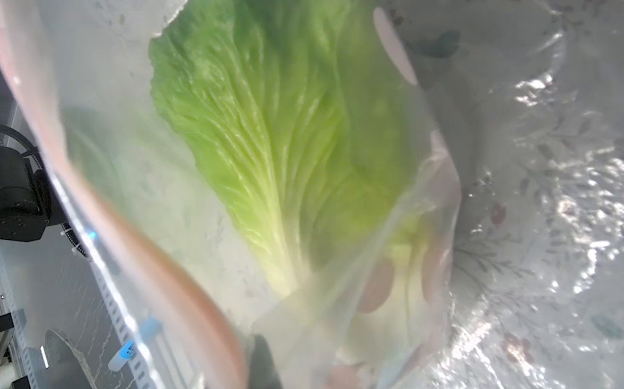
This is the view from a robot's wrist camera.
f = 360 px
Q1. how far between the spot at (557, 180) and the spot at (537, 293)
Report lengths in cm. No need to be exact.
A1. About 5 cm

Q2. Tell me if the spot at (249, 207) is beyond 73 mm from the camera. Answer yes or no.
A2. Yes

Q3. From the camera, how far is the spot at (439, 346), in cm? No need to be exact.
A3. About 22 cm

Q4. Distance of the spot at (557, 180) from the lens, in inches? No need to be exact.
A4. About 7 in

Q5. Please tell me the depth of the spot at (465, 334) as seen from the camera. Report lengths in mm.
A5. About 218 mm

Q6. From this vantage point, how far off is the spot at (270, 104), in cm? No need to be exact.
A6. About 12 cm

